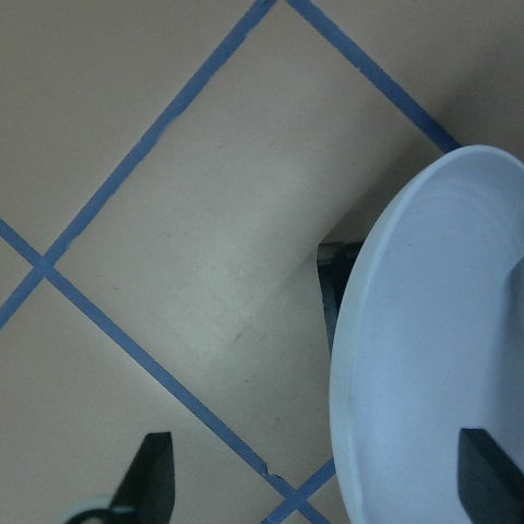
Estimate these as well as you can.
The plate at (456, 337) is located 117mm from the end effector's fingertips.
